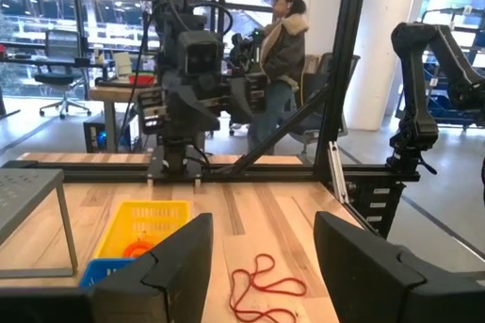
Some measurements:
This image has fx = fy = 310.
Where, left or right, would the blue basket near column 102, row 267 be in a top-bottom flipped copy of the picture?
Left
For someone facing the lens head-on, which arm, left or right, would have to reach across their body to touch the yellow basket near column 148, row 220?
Left
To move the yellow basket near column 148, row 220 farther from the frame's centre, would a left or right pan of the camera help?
Right
